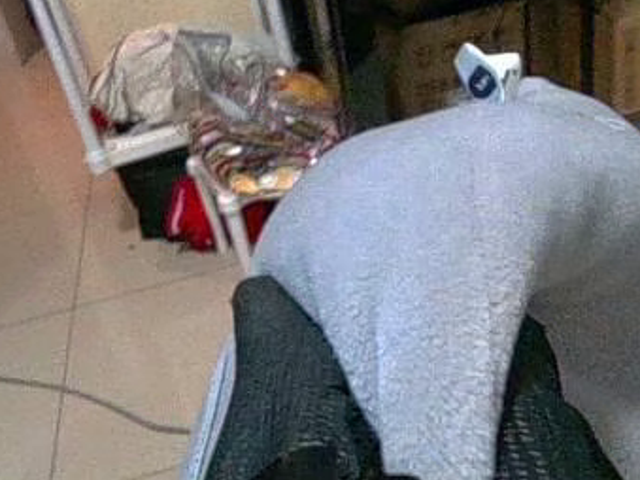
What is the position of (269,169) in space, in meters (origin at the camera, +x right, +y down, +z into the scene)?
(-0.093, -0.130, 1.411)

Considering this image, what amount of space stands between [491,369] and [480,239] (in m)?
0.013

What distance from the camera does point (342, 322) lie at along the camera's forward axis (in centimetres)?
7.2

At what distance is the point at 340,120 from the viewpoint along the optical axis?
4.618 ft

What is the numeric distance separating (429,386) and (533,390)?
0.46 inches

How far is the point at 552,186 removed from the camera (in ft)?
0.264

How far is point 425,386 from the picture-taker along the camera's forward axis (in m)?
0.063

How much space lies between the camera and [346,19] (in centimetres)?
127.0

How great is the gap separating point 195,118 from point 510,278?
1449 mm

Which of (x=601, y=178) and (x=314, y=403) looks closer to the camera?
(x=314, y=403)

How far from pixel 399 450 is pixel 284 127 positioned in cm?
132.4

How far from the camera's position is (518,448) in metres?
0.063

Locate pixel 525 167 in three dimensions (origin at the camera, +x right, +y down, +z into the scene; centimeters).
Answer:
(2.2, -0.8, 8.1)

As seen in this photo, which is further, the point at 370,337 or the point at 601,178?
the point at 601,178

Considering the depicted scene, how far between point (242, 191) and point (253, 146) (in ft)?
0.282

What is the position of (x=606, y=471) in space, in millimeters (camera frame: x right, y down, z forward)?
(24, 19, 64)

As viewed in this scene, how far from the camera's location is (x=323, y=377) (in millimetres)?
70

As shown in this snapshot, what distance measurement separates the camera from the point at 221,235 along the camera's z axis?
1665 millimetres

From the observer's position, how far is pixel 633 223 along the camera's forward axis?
3.78 inches
